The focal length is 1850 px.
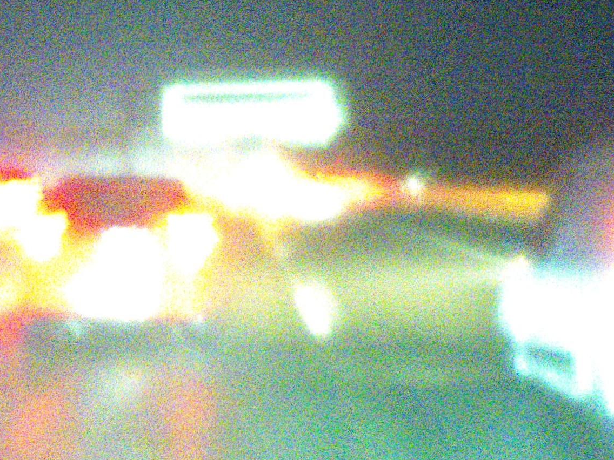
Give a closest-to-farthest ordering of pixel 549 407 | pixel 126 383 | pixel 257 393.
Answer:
pixel 549 407
pixel 257 393
pixel 126 383

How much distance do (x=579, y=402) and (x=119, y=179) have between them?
4904 millimetres

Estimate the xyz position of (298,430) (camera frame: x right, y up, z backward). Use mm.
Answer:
(-54, -1187, -11042)

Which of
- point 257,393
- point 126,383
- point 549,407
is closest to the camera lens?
point 549,407

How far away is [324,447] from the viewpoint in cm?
1073

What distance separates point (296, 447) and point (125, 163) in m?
4.21

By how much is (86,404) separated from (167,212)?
63.1 inches

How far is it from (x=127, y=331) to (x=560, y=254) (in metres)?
4.43

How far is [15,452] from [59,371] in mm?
3922

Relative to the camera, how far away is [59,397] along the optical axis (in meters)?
14.1

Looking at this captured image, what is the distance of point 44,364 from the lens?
1429 cm

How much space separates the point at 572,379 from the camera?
36.6 feet

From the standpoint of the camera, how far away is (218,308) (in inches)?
561

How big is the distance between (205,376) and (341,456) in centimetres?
407

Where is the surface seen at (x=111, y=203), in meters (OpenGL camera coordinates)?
(-1.52, 0.21, -14.34)

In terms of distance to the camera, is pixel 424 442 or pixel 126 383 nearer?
pixel 424 442

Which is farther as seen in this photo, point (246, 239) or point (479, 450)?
point (246, 239)

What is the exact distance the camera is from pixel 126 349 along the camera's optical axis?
14.1 metres

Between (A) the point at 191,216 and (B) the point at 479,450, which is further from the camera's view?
(A) the point at 191,216

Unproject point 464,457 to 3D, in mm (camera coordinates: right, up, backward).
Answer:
(869, -1249, -10304)

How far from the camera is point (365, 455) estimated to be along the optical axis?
1021cm

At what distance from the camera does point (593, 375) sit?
983 centimetres

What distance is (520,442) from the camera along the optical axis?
10700 millimetres
